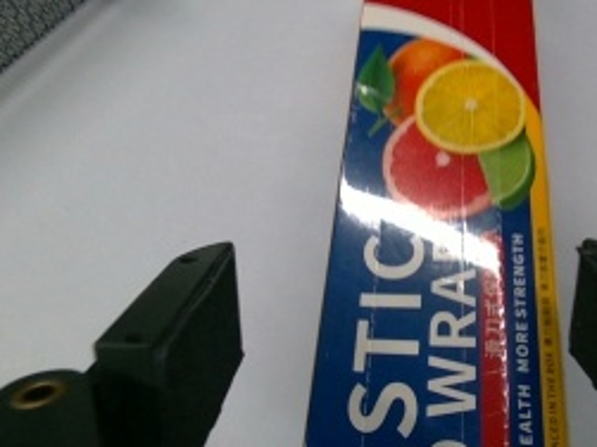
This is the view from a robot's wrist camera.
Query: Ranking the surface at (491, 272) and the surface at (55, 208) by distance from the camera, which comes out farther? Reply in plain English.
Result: The surface at (55, 208) is deeper.
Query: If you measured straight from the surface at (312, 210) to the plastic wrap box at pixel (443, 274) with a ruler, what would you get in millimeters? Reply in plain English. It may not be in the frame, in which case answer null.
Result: approx 88 millimeters
